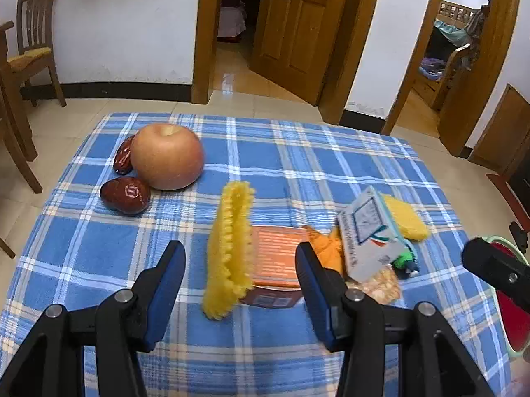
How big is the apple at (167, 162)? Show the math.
Actual size ~ 6.6 cm
Edge pixels: (167, 123), (167, 190)
Size in pixels = 190 - 123 = 67 px
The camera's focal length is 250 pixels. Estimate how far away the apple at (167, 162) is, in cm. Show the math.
Depth = focal length * actual size / size in pixels = 250 * 6.6 / 67 = 24.6 cm
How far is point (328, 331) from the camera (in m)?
0.066
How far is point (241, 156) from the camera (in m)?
0.316
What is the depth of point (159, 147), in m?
0.224
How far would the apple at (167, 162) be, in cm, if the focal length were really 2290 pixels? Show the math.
Depth = focal length * actual size / size in pixels = 2290 * 6.6 / 67 = 225.6 cm
